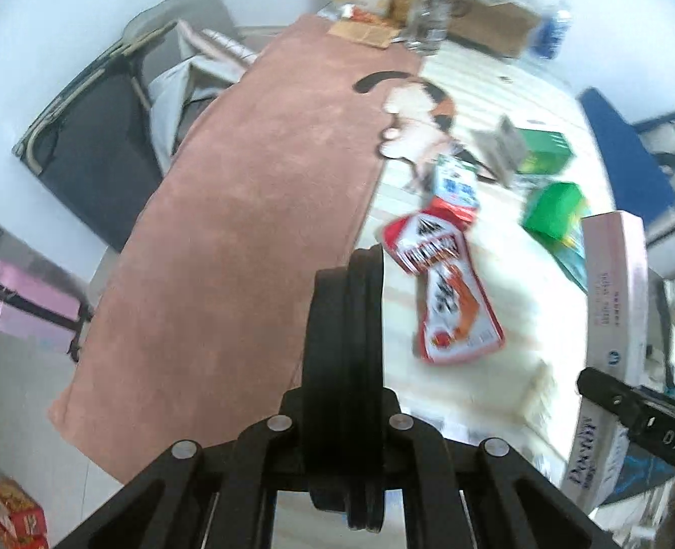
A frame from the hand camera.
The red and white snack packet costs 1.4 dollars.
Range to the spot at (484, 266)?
13.6 inches.
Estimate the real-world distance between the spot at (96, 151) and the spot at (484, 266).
I'd say 39.7 inches.
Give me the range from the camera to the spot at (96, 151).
I'd say 25.8 inches.
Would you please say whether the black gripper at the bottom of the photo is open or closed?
Closed
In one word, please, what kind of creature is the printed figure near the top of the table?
Dog
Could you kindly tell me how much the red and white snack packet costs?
1.4 dollars
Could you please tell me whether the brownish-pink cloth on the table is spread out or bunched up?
Spread out
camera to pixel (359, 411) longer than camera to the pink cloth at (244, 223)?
no
